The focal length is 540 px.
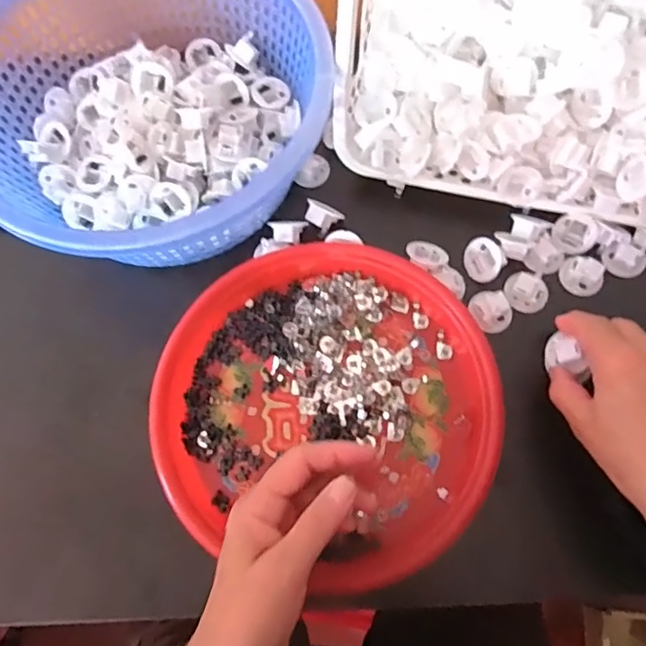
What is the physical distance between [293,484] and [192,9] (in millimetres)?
417

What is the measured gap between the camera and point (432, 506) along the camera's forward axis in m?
0.371

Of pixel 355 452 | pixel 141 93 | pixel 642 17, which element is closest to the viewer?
pixel 355 452

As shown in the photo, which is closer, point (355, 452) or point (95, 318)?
point (355, 452)

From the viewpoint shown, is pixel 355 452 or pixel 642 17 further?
pixel 642 17

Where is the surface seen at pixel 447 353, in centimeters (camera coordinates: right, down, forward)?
(9.5, 2.3, 41.2)

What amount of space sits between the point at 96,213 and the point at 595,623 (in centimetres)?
70.0

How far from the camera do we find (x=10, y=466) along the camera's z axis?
40.2 centimetres

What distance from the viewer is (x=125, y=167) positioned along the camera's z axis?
1.423 ft

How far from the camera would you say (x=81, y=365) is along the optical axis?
42.4 centimetres

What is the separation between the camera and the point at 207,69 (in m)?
0.469

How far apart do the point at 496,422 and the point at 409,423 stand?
0.198 feet

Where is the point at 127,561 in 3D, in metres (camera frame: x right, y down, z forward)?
(-0.137, 0.167, 0.380)

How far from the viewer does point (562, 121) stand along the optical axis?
0.399 metres

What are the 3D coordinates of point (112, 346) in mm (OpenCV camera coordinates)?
(-167, 18, 430)

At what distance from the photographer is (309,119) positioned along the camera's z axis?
1.207 ft

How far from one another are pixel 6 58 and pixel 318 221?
28.1 centimetres

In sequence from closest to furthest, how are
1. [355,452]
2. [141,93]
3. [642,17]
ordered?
[355,452], [642,17], [141,93]

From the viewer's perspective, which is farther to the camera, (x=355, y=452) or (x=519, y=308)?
(x=519, y=308)

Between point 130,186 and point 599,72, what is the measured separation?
14.02 inches

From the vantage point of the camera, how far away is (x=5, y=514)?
394 mm

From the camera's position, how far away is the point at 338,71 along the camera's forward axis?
39.0 cm

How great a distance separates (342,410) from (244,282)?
0.124 meters
